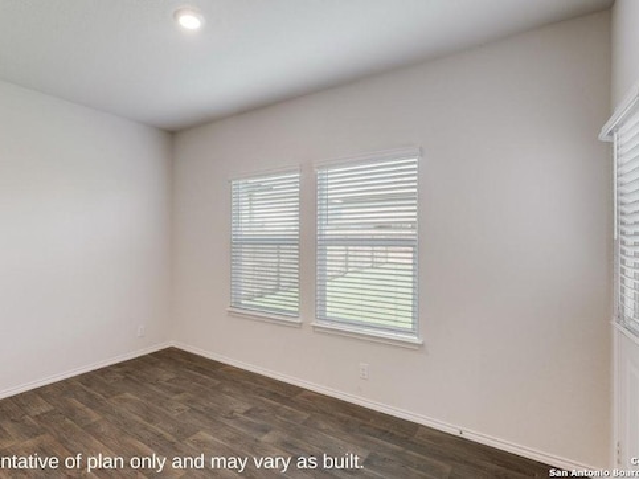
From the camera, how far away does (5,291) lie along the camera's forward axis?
2785mm

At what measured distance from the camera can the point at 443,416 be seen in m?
2.63

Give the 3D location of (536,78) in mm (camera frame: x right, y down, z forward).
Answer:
(1349, -1013, 2350)

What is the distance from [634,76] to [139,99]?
3586mm

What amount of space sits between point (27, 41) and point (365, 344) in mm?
3352

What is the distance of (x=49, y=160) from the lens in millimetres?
3093

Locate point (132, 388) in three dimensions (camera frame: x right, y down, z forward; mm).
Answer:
(-1729, 1374, 3066)

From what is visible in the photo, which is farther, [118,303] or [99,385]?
[118,303]

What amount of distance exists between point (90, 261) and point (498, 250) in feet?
12.2

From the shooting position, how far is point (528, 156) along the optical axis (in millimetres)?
2372

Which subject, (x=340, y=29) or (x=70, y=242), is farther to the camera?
(x=70, y=242)

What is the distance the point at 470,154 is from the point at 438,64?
72 cm

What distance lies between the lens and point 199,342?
403cm

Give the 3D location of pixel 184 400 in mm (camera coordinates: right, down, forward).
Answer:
(-1167, 1379, 2895)

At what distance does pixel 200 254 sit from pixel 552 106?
3472mm

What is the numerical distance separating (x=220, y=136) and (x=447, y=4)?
2.57 m

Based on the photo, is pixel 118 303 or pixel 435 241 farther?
pixel 118 303

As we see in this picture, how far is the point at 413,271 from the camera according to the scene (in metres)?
2.76

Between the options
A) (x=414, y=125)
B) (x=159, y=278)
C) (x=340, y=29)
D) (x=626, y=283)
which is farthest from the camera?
(x=159, y=278)

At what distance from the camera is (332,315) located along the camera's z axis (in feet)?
10.3

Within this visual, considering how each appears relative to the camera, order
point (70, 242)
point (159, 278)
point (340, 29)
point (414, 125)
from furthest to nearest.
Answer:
point (159, 278)
point (70, 242)
point (414, 125)
point (340, 29)

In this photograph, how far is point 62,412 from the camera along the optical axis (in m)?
2.58

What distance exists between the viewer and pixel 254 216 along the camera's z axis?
3637 millimetres
